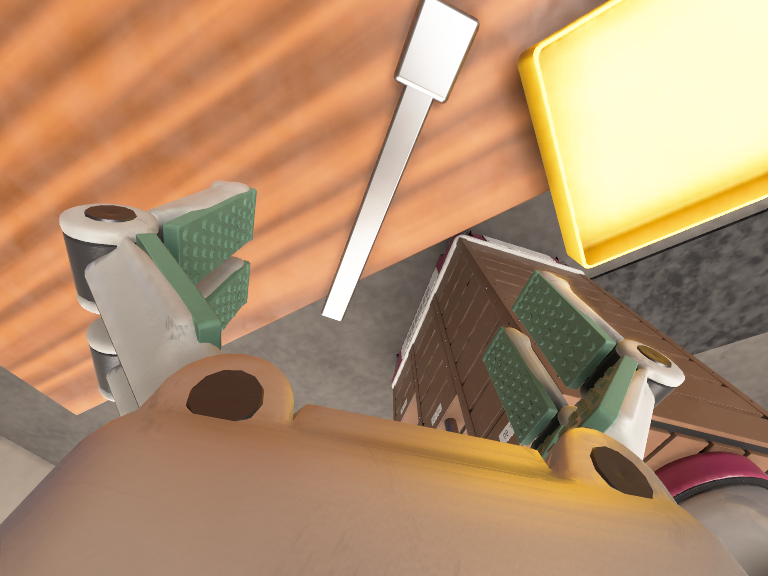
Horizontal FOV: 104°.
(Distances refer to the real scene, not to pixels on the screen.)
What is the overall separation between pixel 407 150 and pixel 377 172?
0.033 metres

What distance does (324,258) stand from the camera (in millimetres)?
338

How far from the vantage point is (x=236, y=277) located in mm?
114

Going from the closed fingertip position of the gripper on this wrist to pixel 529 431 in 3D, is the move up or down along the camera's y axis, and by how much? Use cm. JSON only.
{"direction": "down", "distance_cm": 5.1}

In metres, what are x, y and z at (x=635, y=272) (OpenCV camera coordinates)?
(1.040, -0.064, 1.253)

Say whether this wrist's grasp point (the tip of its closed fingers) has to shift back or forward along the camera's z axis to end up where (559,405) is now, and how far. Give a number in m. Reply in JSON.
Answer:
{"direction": "back", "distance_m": 0.024}

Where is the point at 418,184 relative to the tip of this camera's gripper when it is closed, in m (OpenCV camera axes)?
(0.033, -0.100, 0.168)

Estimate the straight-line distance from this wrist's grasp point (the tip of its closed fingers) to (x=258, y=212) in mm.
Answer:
239

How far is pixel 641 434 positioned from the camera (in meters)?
0.062

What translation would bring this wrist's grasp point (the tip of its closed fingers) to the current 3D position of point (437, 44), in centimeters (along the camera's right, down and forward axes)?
(4.1, -18.8, 10.6)

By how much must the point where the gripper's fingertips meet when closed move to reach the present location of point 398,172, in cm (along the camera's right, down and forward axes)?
(1.3, -10.7, 15.5)

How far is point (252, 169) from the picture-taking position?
29.3cm

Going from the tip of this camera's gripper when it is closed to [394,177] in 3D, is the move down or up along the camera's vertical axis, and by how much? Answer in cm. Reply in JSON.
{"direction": "up", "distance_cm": 10.4}

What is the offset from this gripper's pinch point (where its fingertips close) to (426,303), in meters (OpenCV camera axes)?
(0.167, 0.062, 1.068)

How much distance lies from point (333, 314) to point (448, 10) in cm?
29.7

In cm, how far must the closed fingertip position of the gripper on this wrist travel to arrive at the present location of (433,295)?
104.3

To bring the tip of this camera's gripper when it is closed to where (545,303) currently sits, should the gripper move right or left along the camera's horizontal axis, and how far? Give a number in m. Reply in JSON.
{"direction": "right", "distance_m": 0.060}

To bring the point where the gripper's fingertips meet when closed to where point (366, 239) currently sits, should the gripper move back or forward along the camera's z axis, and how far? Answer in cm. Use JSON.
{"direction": "forward", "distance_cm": 18.8}

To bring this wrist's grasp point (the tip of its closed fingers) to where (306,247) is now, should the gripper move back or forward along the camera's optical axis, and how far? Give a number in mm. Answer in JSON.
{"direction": "forward", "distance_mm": 202}

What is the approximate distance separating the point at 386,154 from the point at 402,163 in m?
0.017
